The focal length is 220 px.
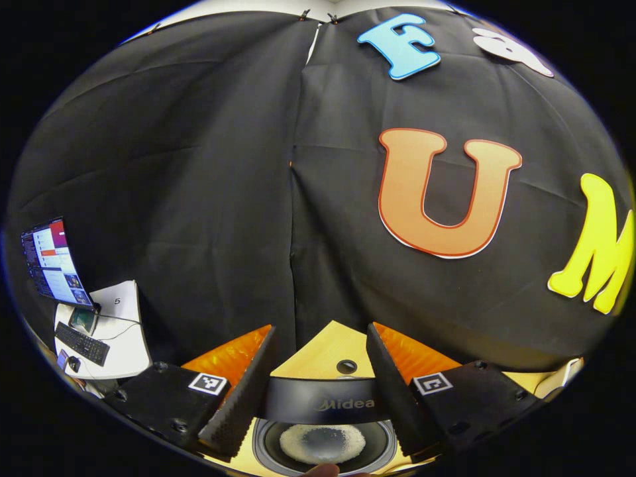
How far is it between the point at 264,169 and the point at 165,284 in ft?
1.94

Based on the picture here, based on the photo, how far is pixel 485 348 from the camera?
0.32m

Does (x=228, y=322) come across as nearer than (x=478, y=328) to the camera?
No

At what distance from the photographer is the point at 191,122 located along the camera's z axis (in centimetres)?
43.4

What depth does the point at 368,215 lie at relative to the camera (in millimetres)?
496

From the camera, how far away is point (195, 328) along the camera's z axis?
719mm

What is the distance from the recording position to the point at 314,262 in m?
0.69

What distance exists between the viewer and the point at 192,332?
72.3cm

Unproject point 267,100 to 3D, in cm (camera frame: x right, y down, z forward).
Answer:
(-16.0, -48.1, 49.8)

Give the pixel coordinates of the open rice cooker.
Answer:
[322, 443]

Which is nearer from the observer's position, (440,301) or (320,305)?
(440,301)

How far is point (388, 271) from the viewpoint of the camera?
0.47 metres

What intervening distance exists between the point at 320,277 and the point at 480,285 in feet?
1.60

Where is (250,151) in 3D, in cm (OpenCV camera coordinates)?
(-20.1, -29.2, 54.9)

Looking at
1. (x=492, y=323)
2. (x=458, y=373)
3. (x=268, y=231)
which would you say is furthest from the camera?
(x=268, y=231)

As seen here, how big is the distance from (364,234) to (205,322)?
2.464ft

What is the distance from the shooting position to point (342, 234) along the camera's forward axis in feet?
1.81

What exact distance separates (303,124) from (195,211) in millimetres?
449
